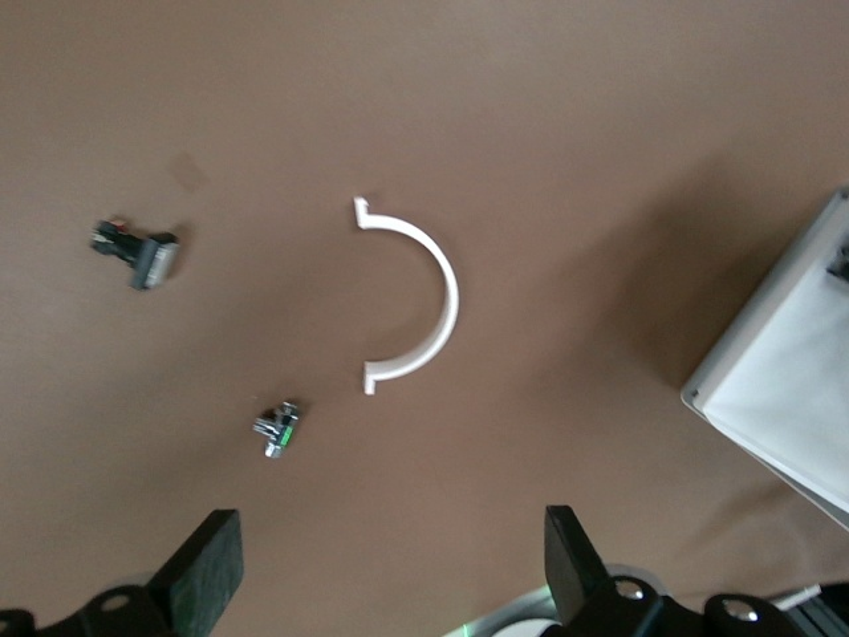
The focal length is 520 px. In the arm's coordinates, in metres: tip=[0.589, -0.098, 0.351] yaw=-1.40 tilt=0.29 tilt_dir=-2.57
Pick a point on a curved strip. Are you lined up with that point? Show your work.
Curved strip: at (378, 370)
Going straight down, the gripper lands at: (372, 261)
Error right in the picture ~ -0.002 m
Error up in the picture ~ -0.109 m
Picture right, in the arm's axes = (cos(yaw), sin(yaw)) = (cos(-1.40), sin(-1.40)) = (0.170, -0.985)
Picture up, in the arm's axes = (-sin(yaw), cos(yaw)) = (0.985, 0.170)
Move = error right * picture right + error up * picture up = -0.002 * (0.170, -0.985) + (-0.109) * (0.985, 0.170) = (-0.108, -0.017) m
New position = tip + move = (0.589, -0.098) + (-0.108, -0.017) = (0.481, -0.115) m
Length of the move = sqrt((-0.108)**2 + (-0.017)**2) = 0.109 m
Lined up (within 0.02 m)? 0.109 >= 0.02, so no
